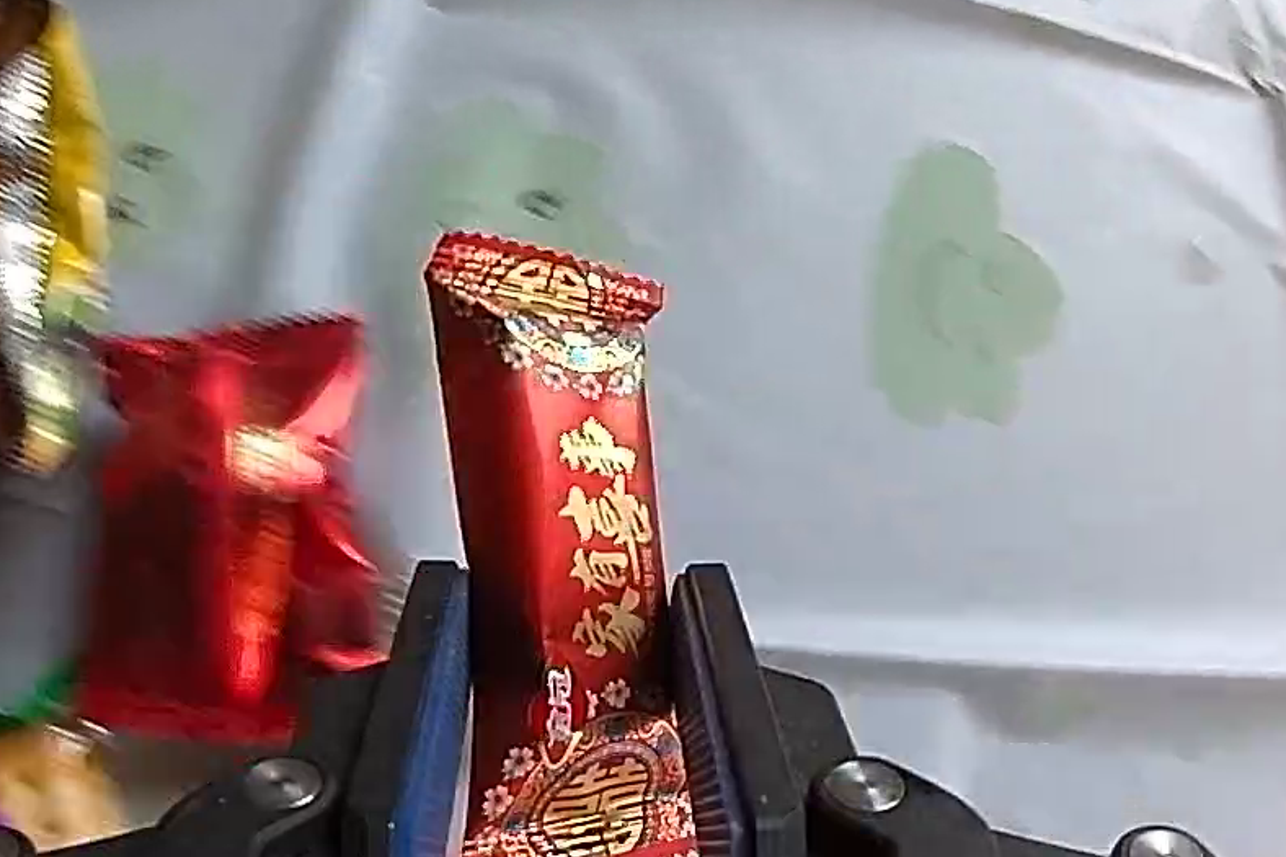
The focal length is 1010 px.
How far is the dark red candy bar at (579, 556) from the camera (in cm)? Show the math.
Actual size ≈ 2.4 cm
Opposite edges: (467, 563), (663, 552)
Size in pixels = √((663 − 467)² + (563 − 552)²) = 196 px
Depth = focal length × actual size / size in pixels = 1010 × 2.4 / 196 = 12.4 cm
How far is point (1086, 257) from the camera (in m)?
0.208
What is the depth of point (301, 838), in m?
0.073
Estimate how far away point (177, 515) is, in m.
0.159
